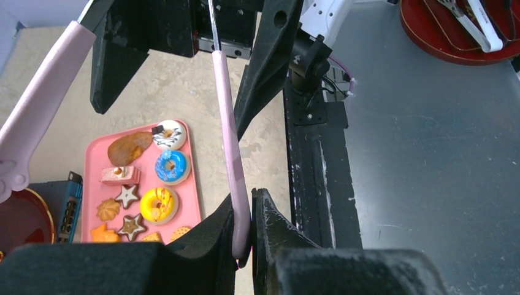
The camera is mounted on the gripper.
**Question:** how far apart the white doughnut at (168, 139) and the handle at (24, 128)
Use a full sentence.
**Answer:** The distance separating the white doughnut at (168, 139) and the handle at (24, 128) is roughly 16.1 inches.

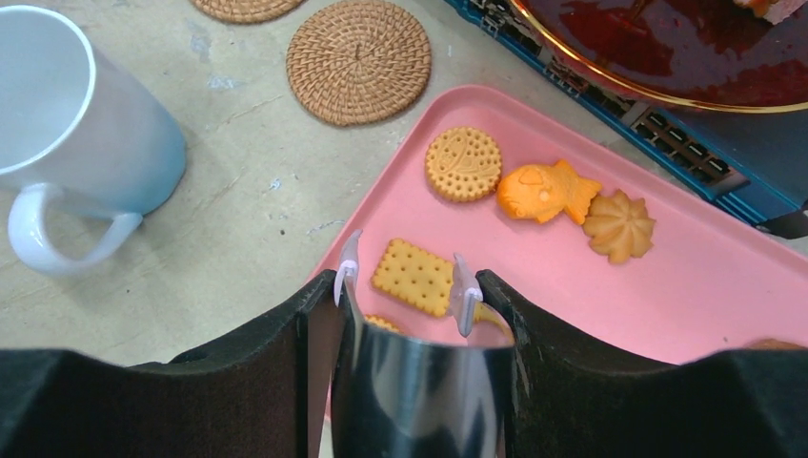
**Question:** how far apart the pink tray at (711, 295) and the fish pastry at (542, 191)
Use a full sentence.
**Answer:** The distance separating the pink tray at (711, 295) and the fish pastry at (542, 191) is roughly 4.6 inches.

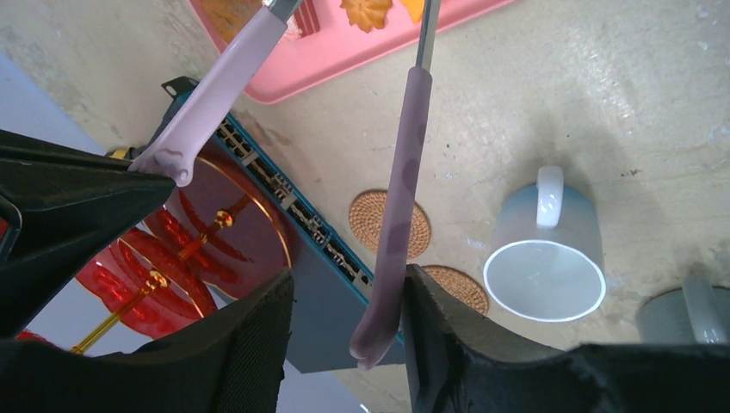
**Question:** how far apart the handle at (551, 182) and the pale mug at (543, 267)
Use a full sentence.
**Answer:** The distance separating the handle at (551, 182) and the pale mug at (543, 267) is roughly 3.9 inches.

